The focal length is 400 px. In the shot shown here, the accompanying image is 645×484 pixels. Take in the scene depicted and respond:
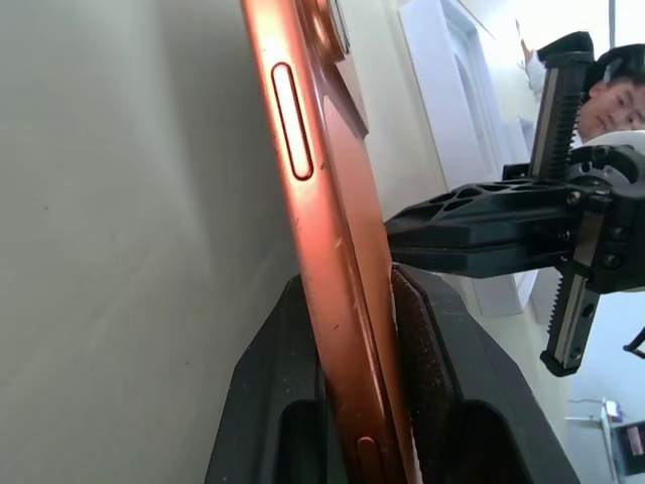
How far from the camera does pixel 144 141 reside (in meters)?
0.084

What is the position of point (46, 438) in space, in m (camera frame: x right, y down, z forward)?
(-0.044, 0.031, 0.062)

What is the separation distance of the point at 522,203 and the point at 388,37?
132 mm

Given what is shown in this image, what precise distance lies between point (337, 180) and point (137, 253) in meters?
0.044

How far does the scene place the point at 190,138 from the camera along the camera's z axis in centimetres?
9.3

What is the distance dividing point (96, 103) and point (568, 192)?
0.488ft

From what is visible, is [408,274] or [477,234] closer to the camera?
[408,274]

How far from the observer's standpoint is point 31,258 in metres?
0.063

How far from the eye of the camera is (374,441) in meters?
0.061

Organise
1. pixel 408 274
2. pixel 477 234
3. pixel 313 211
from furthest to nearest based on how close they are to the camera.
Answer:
pixel 477 234 > pixel 408 274 > pixel 313 211

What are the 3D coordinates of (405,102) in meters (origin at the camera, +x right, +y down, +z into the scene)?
(0.044, -0.079, 0.219)

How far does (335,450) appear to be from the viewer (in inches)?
2.42

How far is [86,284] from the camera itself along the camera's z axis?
0.230 ft

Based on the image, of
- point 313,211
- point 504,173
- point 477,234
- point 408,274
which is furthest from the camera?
point 504,173

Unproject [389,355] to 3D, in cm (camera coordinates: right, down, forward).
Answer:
(1.1, 1.9, 6.8)

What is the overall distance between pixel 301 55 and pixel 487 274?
108 mm

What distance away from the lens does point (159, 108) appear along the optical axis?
0.088m

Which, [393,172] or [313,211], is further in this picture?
[393,172]

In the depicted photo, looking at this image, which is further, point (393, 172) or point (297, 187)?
point (393, 172)

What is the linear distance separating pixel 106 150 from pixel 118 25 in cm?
3.1

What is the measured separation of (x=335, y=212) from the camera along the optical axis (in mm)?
60

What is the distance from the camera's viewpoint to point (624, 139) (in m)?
0.158
